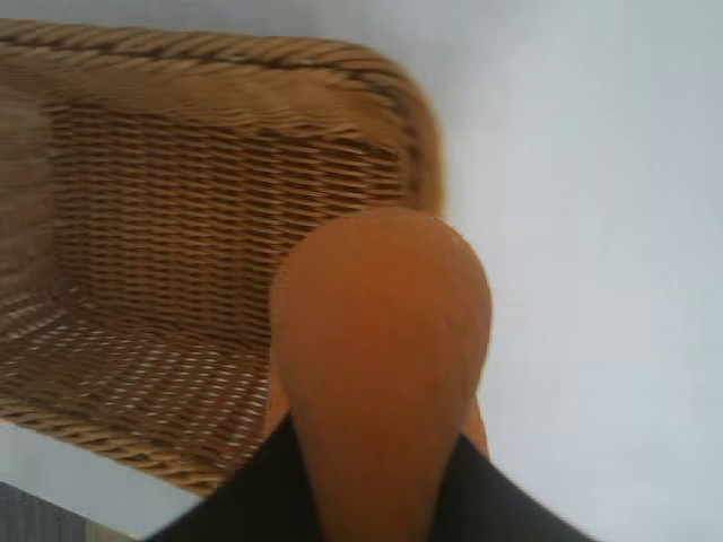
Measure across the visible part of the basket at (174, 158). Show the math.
Real size ≈ 18.5 cm
Opposite edges: (196, 492), (225, 35)
Apparent size = √((225 - 196)² + (492 - 35)²) = 458 px
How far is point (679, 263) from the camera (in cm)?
25.1
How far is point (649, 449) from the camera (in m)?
0.269
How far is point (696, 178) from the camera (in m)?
0.243
